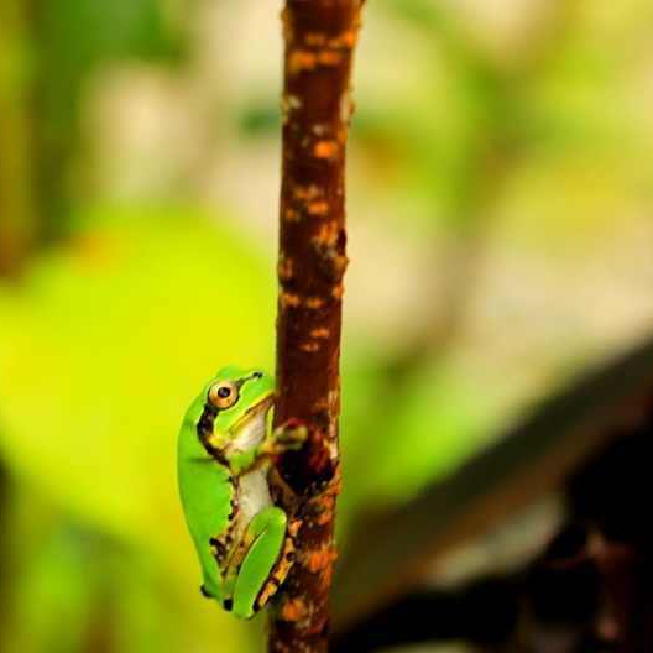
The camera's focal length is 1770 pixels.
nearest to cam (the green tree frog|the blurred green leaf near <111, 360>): The green tree frog.
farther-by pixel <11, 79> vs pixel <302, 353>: 18.1 centimetres.
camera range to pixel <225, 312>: 30.5 centimetres.
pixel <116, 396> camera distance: 28.8 centimetres.
